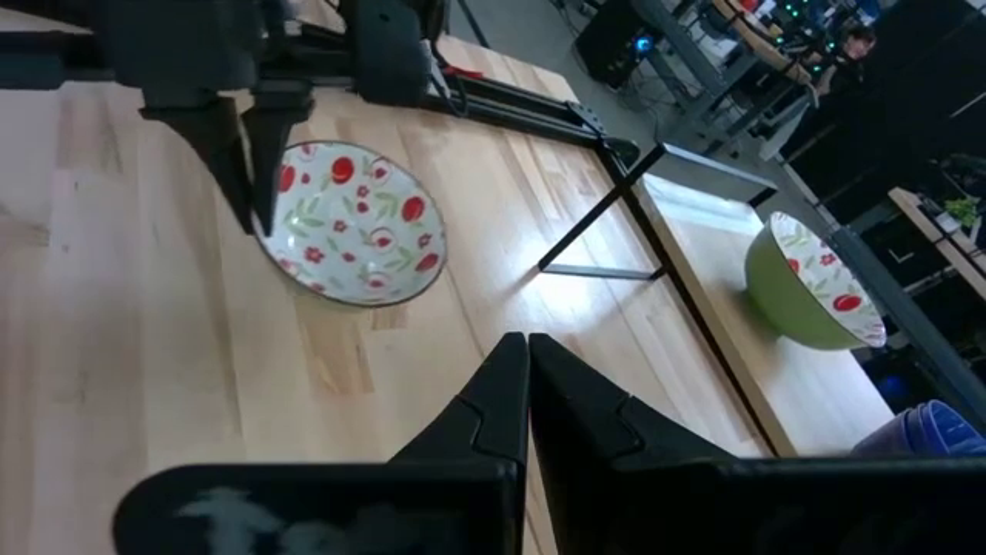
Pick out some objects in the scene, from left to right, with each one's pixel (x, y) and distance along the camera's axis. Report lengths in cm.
black metal frame: [503, 105]; 65.7 cm
green floral bowl: [806, 293]; 33.6 cm
green potted plant: [963, 211]; 265.0 cm

